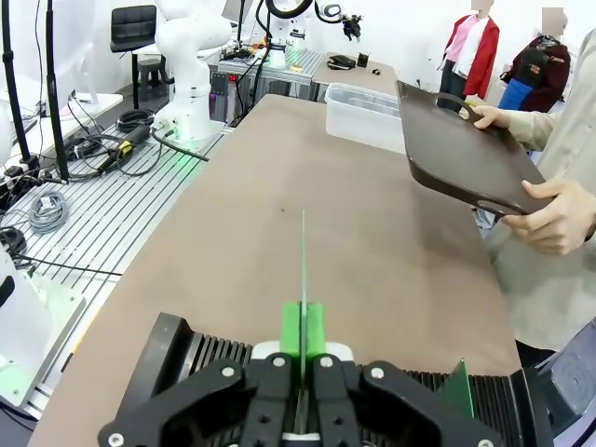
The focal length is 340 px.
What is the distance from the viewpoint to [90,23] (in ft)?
3.161

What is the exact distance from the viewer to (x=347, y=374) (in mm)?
102

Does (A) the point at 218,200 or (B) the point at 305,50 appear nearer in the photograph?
(A) the point at 218,200

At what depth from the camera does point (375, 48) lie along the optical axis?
9.540 feet

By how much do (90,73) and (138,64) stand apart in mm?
2271

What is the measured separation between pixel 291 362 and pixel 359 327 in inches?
13.11

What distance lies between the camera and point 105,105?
1.077 metres

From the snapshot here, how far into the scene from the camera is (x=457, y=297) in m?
0.486

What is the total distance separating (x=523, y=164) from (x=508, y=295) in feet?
0.851

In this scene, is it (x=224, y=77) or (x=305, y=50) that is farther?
(x=305, y=50)

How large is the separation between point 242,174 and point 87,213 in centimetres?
40.4

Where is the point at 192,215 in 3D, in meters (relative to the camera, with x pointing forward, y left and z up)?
(0.537, 0.176, 0.032)

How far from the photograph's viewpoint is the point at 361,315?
43.6cm

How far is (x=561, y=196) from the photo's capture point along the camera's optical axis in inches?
12.90

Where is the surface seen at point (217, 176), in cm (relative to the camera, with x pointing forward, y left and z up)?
(63.8, 15.9, 11.4)

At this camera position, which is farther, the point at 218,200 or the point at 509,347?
the point at 218,200

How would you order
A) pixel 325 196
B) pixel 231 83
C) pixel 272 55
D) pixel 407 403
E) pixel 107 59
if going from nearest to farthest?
pixel 407 403 → pixel 325 196 → pixel 272 55 → pixel 231 83 → pixel 107 59

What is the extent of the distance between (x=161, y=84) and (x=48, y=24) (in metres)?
3.141

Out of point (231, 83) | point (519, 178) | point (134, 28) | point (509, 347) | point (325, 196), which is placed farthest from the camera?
point (134, 28)

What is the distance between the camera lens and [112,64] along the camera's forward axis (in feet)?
9.110

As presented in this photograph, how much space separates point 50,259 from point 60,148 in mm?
266

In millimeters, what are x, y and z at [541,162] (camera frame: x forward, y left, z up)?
(557, -512, 151)

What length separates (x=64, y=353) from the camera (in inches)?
16.95
